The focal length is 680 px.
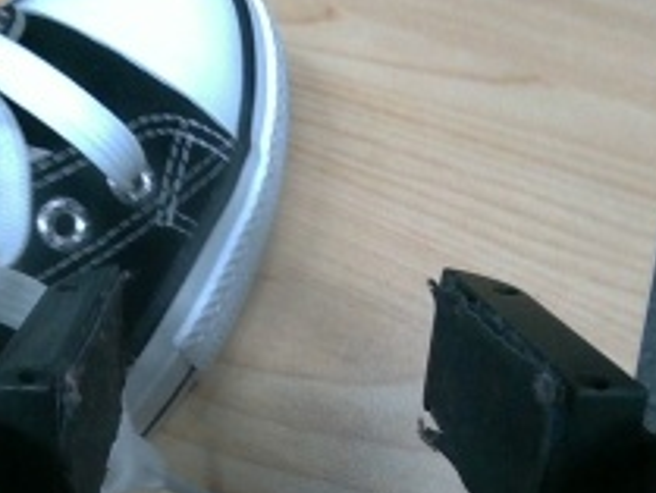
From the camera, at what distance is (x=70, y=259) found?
0.398 ft

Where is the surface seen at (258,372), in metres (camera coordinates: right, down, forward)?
(-0.017, 0.031, 0.164)

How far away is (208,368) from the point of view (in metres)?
0.162

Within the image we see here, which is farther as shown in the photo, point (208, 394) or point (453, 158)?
point (453, 158)

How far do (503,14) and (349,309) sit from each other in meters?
0.121

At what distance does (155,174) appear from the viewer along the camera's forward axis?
135 millimetres

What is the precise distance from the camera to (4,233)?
0.364ft

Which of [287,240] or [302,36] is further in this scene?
[302,36]

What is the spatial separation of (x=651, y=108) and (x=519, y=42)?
44mm

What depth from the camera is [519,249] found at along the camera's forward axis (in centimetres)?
19.4

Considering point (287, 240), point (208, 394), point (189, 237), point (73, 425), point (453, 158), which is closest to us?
point (73, 425)

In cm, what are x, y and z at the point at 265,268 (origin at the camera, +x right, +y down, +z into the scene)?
(-1.7, 0.6, 17.8)

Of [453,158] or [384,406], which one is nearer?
[384,406]

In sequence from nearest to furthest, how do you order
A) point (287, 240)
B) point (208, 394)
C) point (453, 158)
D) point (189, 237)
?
point (189, 237)
point (208, 394)
point (287, 240)
point (453, 158)

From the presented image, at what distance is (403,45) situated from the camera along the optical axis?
225 mm

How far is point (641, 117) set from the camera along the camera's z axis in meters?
0.225

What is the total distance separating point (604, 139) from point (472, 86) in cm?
4.1

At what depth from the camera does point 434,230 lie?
19.3 cm

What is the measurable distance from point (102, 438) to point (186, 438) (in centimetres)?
7.7

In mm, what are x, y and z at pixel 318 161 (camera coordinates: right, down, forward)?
(-4, -24, 198)

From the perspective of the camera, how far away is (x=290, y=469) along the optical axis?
154 millimetres

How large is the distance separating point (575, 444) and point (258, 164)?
9.6 cm
